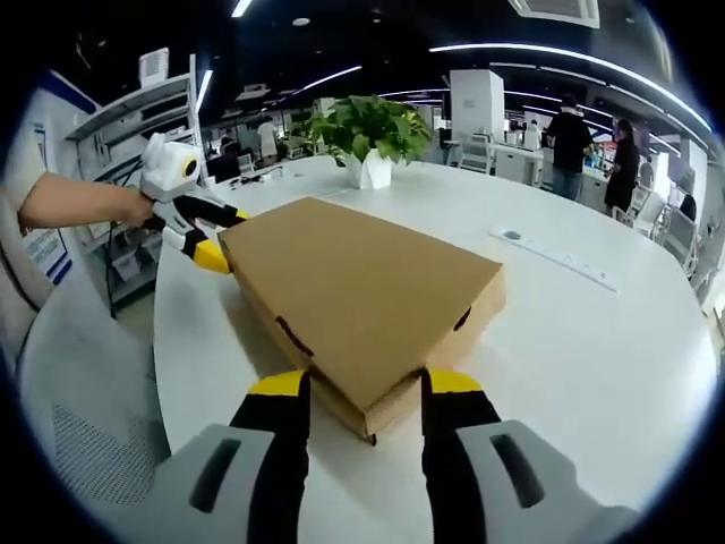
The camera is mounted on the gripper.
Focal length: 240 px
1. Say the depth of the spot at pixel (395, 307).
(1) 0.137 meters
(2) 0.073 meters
(1) 0.137 meters
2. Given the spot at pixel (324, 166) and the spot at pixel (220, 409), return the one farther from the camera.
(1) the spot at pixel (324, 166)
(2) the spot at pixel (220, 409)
(1) the spot at pixel (324, 166)
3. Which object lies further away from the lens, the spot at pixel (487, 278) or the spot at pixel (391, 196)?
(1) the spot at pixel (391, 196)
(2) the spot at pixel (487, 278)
(1) the spot at pixel (391, 196)
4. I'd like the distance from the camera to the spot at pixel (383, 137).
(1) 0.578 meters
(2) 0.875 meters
(1) 0.578 meters
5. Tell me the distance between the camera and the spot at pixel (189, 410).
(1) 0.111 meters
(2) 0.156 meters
(2) 0.156 meters
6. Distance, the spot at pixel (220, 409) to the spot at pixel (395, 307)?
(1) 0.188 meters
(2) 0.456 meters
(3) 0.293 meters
(1) 0.188 meters
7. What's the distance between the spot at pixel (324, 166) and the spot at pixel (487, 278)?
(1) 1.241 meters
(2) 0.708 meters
(1) 1.241 meters
